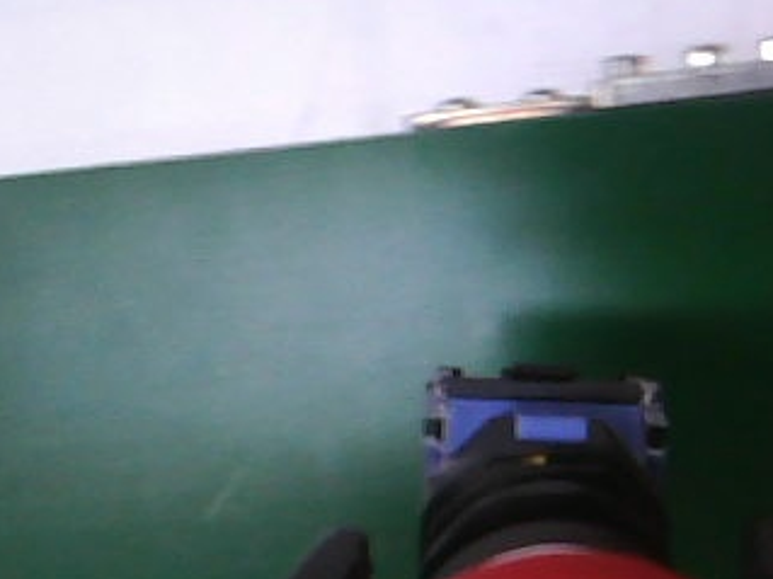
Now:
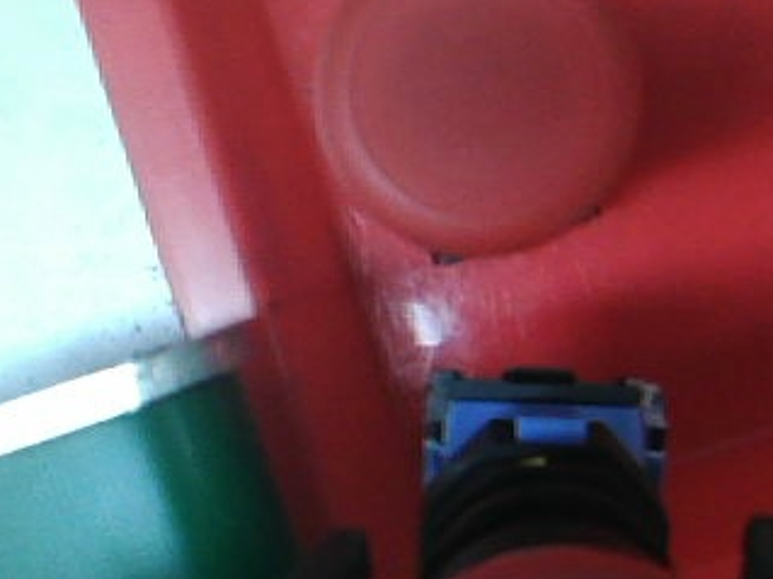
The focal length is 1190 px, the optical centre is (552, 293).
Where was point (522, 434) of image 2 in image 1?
moved
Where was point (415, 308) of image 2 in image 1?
out of view
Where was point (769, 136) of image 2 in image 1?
out of view
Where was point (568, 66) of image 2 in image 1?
out of view
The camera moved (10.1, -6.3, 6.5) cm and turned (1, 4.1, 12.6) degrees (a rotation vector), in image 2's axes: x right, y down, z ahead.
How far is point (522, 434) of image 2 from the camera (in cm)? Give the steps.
Same point in image 1: it moved, so can't triangulate
Estimated depth ≈ 12.0 cm
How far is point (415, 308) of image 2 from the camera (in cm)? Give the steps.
Same point in image 1: out of view, so can't triangulate
Estimated depth ≈ 21.3 cm
